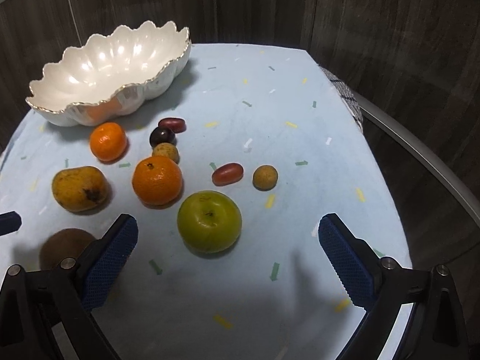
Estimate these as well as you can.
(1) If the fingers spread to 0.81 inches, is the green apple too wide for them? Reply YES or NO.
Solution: YES
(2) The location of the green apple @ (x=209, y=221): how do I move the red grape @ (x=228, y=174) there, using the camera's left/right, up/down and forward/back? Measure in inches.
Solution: 0.5 inches to the left, 1.0 inches down, 2.4 inches back
